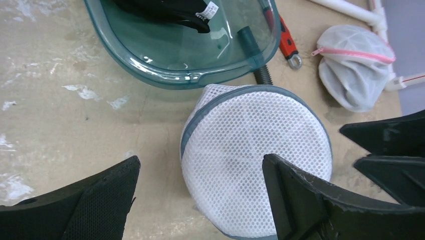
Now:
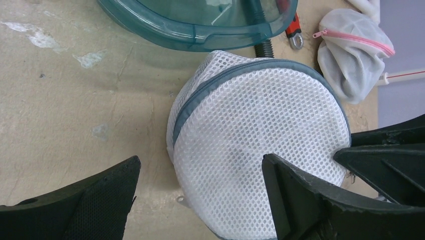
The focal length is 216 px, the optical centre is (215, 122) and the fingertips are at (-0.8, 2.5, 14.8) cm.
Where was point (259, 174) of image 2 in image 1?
[255, 179]
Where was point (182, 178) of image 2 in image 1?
[189, 185]
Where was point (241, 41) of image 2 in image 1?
[234, 74]
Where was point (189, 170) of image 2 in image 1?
[194, 177]
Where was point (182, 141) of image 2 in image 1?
[186, 155]
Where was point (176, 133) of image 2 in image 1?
[182, 150]
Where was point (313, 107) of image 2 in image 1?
[291, 118]
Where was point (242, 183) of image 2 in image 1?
[241, 187]
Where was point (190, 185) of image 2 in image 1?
[196, 190]
